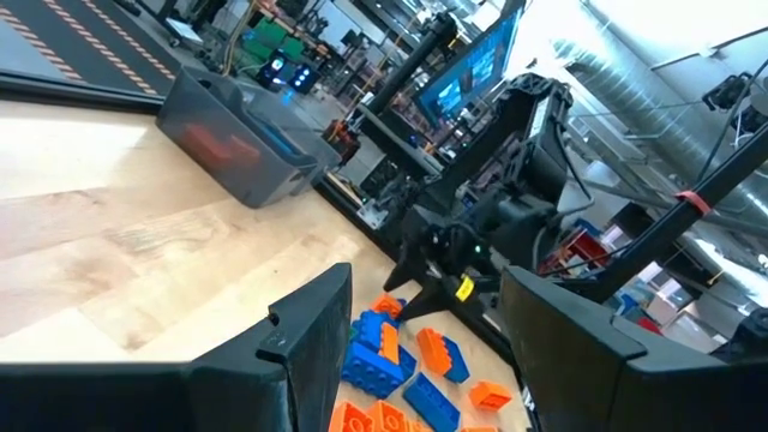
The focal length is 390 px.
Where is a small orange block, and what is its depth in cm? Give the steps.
Location: (489, 395)
Edges: (471, 391), (508, 401)
Apparent size = sqrt((508 - 471)**2 + (401 - 391)**2) = 38 px
Actual size ~ 5.4 cm
Depth = focal length * actual size / apparent size = 390 * 5.4 / 38 = 55.4 cm
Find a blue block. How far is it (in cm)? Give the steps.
Location: (372, 372)
Edges: (362, 389), (380, 356)
Apparent size = sqrt((380 - 362)**2 + (389 - 356)**2) = 38 px
Actual size ~ 3.5 cm
Depth = focal length * actual size / apparent size = 390 * 3.5 / 38 = 35.9 cm
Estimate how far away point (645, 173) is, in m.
4.679
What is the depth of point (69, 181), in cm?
32.3
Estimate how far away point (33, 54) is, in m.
1.954
